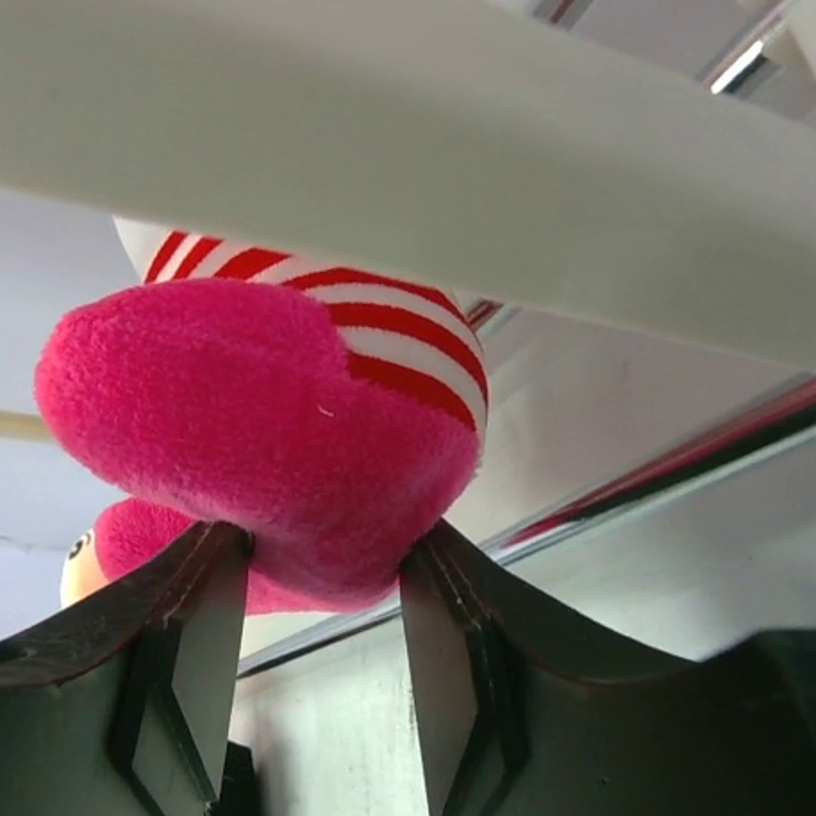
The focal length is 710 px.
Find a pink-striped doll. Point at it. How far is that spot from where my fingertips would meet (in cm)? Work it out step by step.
Where the fingertips would meet: pixel (311, 514), depth ≈ 14.9 cm
Pink-striped doll: pixel (286, 397), depth ≈ 9.6 cm
Forward = object depth − fingertip depth = 9.6 − 14.9 = -5.3 cm
Right of the fingertips ≈ -0.2 cm
Down from the fingertips ≈ -2.3 cm
Distance = √(forward² + right² + down²) = √((-5.3)² + (-0.2)² + (-2.3)²) = 5.8 cm
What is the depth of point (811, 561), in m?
0.12
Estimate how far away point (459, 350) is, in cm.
10.8
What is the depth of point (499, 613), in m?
0.09
